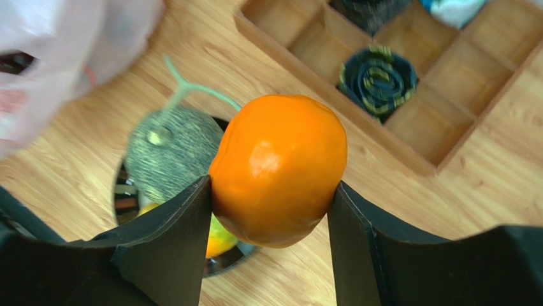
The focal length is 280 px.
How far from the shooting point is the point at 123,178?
1.252 feet

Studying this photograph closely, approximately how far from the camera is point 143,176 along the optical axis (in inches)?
11.03

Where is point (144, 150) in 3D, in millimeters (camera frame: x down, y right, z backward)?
(0, -126, -278)

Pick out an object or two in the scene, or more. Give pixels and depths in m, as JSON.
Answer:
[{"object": "orange", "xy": [278, 167], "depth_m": 0.116}]

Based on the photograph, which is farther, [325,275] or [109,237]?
[325,275]

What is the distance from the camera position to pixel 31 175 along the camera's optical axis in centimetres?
41.5

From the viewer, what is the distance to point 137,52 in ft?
1.313

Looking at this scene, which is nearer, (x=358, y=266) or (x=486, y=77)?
(x=358, y=266)

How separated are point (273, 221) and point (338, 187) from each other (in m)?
0.033

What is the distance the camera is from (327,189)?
0.412 feet

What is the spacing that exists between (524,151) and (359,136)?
0.758 ft

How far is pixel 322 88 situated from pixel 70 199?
0.405 m

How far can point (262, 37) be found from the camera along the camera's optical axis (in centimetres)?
37.7

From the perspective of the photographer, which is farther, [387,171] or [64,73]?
[387,171]

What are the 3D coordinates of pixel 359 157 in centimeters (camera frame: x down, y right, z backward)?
(0.9, 13.2, -39.5)

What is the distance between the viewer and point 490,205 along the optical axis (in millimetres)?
379

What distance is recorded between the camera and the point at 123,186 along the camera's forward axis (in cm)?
38.2

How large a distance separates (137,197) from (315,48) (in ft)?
1.105
